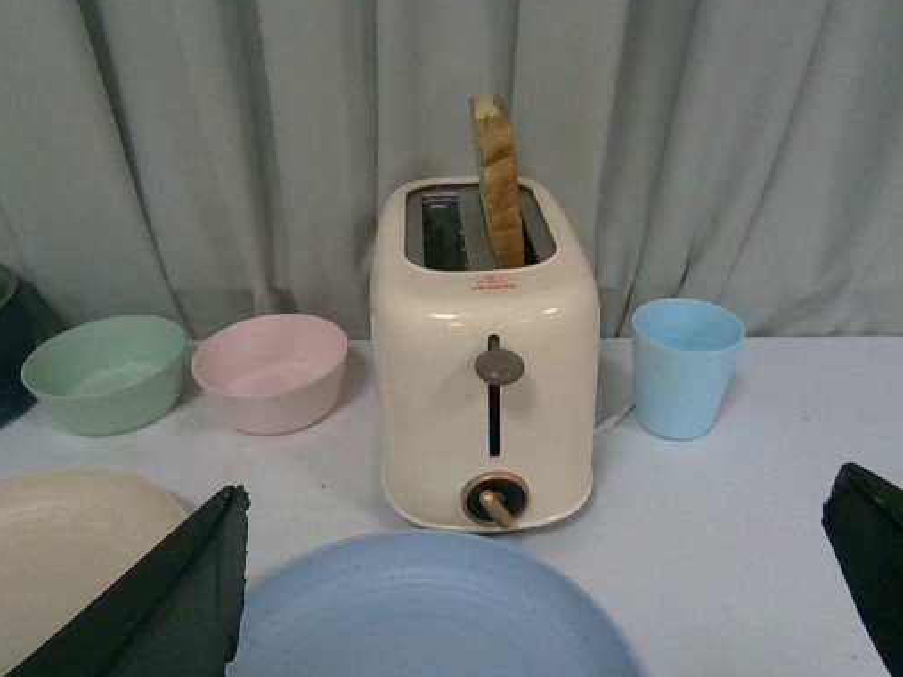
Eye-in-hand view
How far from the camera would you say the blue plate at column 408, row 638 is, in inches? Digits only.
14.5

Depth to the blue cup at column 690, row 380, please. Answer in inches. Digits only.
18.9

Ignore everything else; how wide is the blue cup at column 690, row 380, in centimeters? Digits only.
6.5

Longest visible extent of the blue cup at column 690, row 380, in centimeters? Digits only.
10.2

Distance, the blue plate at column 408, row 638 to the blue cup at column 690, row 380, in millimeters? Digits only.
250

